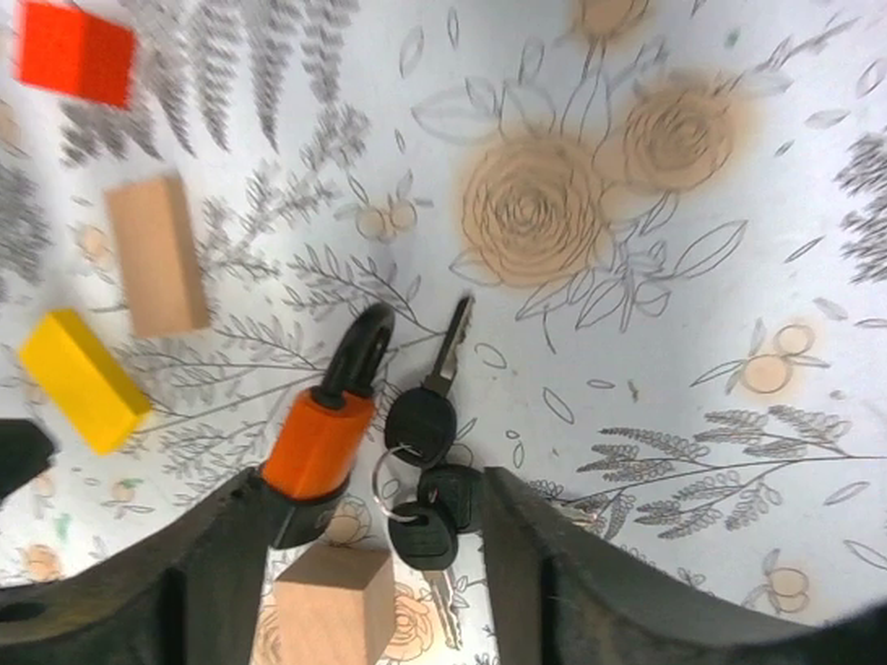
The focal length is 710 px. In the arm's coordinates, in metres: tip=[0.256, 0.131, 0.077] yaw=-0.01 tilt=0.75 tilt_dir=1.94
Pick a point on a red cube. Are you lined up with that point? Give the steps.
Red cube: at (75, 56)
Going straight down, the gripper lands at: (451, 418)
Gap right in the image: about -0.112 m
Gap up in the image: about 0.109 m
Image right, in the arm's axes = (cos(yaw), sin(yaw)) = (cos(-0.01), sin(-0.01)) = (1.000, -0.010)
Image up, in the arm's axes = (-sin(yaw), cos(yaw)) = (0.010, 1.000)
Move = gap right * image right + gap up * image up = -0.112 * (1.000, -0.010) + 0.109 * (0.010, 1.000) = (-0.111, 0.110) m
Goal = tip + move = (0.256, 0.131) + (-0.111, 0.110) = (0.145, 0.241) m
Length of the move = sqrt((-0.111)^2 + 0.110^2) = 0.156 m
Lined up (within 0.02 m)? 0.156 >= 0.02, so no
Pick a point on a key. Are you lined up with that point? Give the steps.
Key: at (419, 421)
Going straight down, the gripper lands at: (451, 418)
Gap right in the image: about -0.010 m
Gap up in the image: about -0.002 m
Image right, in the arm's axes = (cos(yaw), sin(yaw)) = (cos(-0.01), sin(-0.01)) = (1.000, -0.010)
Image up, in the arm's axes = (-sin(yaw), cos(yaw)) = (0.010, 1.000)
Move = gap right * image right + gap up * image up = -0.010 * (1.000, -0.010) + (-0.002) * (0.010, 1.000) = (-0.010, -0.002) m
Goal = tip + move = (0.256, 0.131) + (-0.010, -0.002) = (0.246, 0.129) m
Length of the move = sqrt((-0.010)^2 + (-0.002)^2) = 0.010 m
Lined up (within 0.02 m)? 0.010 < 0.02, so yes
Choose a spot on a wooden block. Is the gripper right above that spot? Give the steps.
Wooden block: at (333, 589)
Going straight down, the gripper lands at: (451, 418)
Gap right in the image: about -0.030 m
Gap up in the image: about -0.049 m
Image right, in the arm's axes = (cos(yaw), sin(yaw)) = (cos(-0.01), sin(-0.01)) = (1.000, -0.010)
Image up, in the arm's axes = (-sin(yaw), cos(yaw)) = (0.010, 1.000)
Move = gap right * image right + gap up * image up = -0.030 * (1.000, -0.010) + (-0.049) * (0.010, 1.000) = (-0.030, -0.049) m
Goal = tip + move = (0.256, 0.131) + (-0.030, -0.049) = (0.226, 0.082) m
Length of the move = sqrt((-0.030)^2 + (-0.049)^2) = 0.057 m
Lined up (within 0.02 m)? 0.057 >= 0.02, so no
